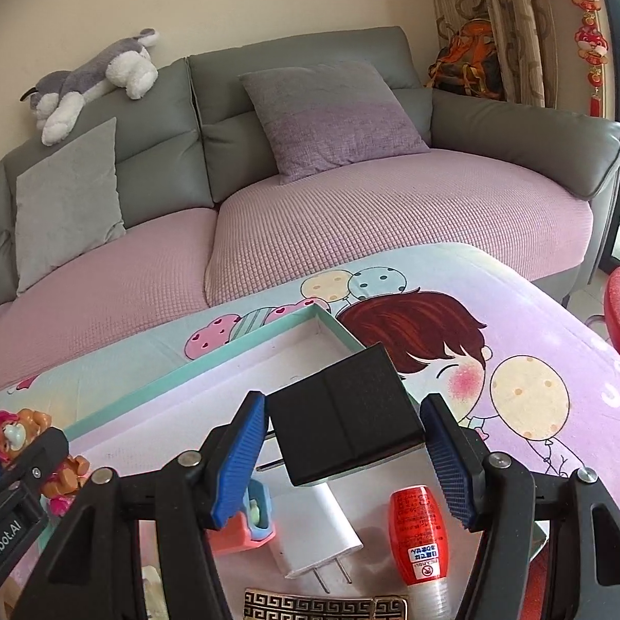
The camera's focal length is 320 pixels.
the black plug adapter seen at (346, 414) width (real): 5 cm
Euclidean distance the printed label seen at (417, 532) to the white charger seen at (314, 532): 5 cm
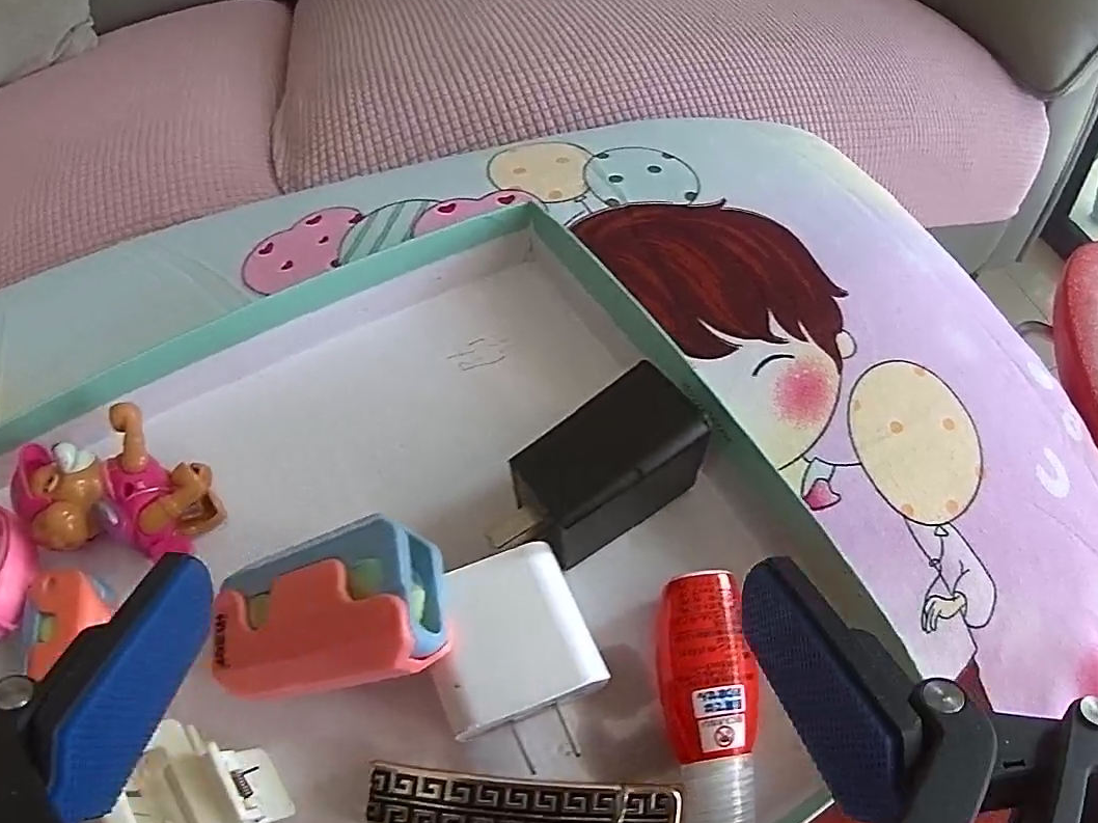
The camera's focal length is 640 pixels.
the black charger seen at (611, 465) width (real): 5 cm
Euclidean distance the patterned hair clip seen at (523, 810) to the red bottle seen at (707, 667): 6 cm
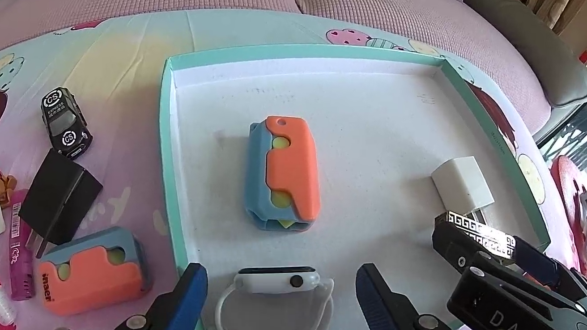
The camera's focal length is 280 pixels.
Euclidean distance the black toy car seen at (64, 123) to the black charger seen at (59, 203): 7 cm
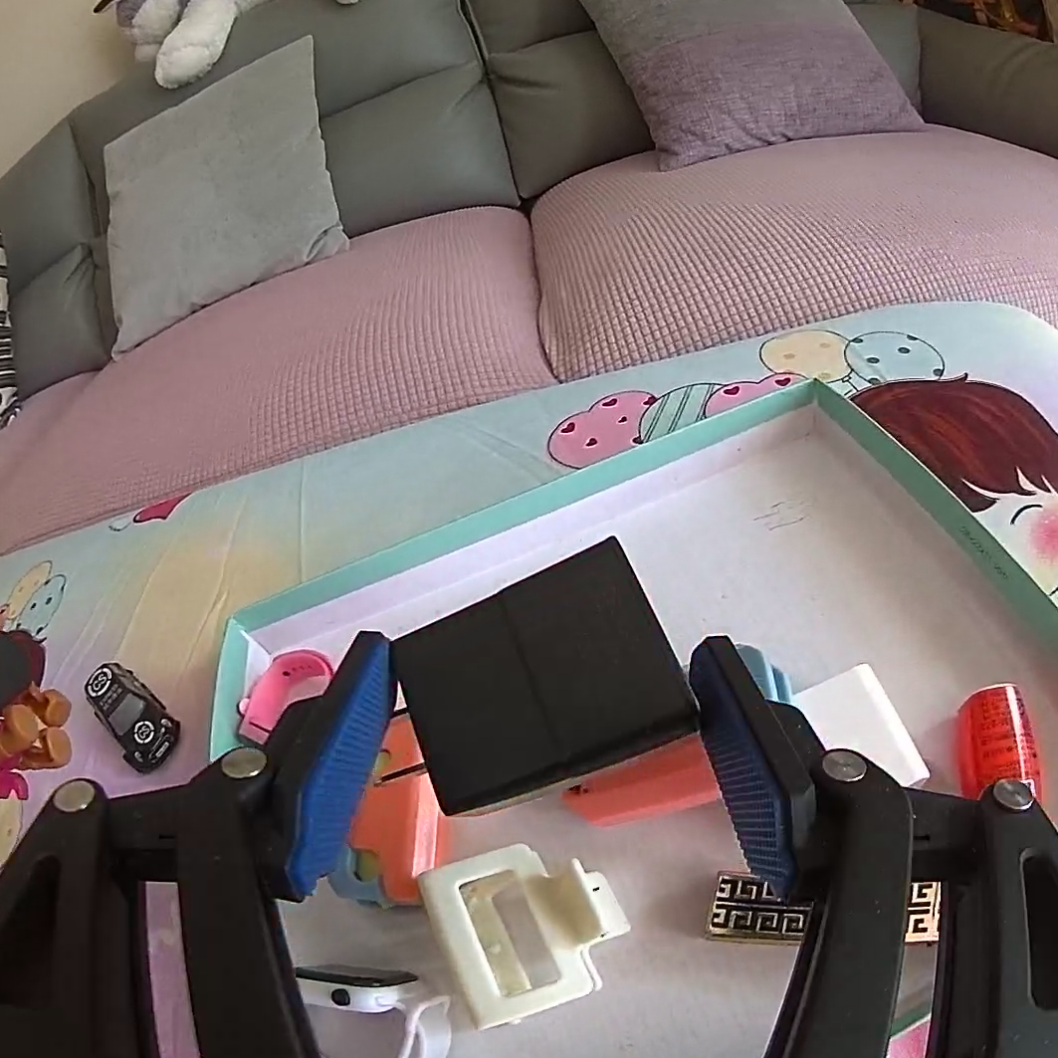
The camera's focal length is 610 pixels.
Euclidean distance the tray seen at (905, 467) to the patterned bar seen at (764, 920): 17 cm
